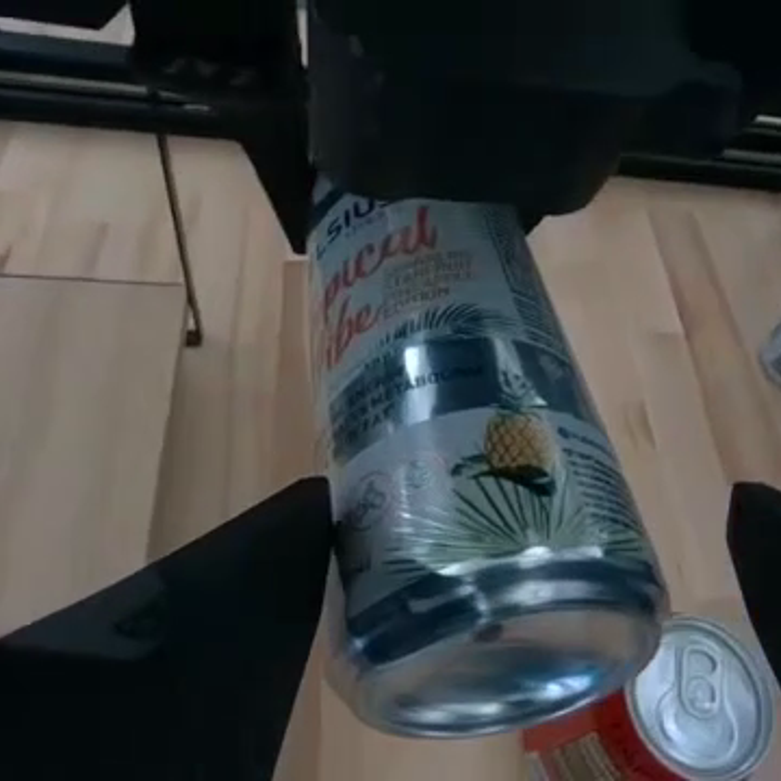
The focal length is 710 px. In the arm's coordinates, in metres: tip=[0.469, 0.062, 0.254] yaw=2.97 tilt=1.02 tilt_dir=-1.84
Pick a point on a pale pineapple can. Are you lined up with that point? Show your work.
Pale pineapple can: pixel (465, 467)
Where the gripper would land if lowered vertically: (551, 519)
Error right in the image ~ -0.014 m
Error up in the image ~ 0.006 m
Image right, in the arm's axes = (cos(yaw), sin(yaw)) = (cos(2.97), sin(2.97)) = (-0.985, 0.171)
Image up, in the arm's axes = (-sin(yaw), cos(yaw)) = (-0.171, -0.985)
Move = error right * image right + error up * image up = -0.014 * (-0.985, 0.171) + 0.006 * (-0.171, -0.985) = (0.013, -0.008) m
Target = tip + move = (0.469, 0.062) + (0.013, -0.008) = (0.482, 0.054) m
Distance to move = sqrt(0.013**2 + (-0.008)**2) = 0.015 m
Lined up (within 0.02 m)? 0.015 < 0.02, so yes
